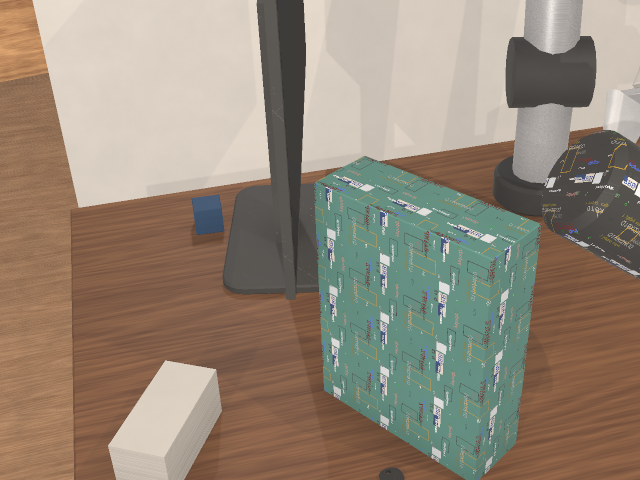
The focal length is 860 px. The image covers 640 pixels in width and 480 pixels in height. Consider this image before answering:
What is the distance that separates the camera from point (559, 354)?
79.2 centimetres

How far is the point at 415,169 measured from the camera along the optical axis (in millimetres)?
1108

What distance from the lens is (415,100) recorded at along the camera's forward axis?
1.360 meters

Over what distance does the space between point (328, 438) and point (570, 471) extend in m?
0.195

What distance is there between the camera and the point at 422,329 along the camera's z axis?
0.631 meters

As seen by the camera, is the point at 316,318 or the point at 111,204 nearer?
the point at 316,318

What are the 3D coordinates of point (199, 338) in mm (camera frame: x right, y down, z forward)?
(-117, 96, 833)

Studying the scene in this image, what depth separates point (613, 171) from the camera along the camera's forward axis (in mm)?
573

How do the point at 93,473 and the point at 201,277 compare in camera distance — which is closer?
the point at 93,473

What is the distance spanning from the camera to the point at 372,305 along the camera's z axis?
2.171ft

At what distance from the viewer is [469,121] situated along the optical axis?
4.611 ft

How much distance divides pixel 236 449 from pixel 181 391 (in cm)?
6.7

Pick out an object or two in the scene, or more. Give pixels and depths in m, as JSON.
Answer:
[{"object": "block", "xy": [167, 424], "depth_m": 0.669}, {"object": "monitor", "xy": [254, 203], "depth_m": 1.030}]

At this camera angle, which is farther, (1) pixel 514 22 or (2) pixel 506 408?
(1) pixel 514 22

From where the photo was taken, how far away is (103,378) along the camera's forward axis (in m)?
0.790

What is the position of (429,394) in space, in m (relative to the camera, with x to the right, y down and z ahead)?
(0.084, 0.119, 0.658)

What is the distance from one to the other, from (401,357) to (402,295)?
60 mm

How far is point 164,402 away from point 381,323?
187 millimetres
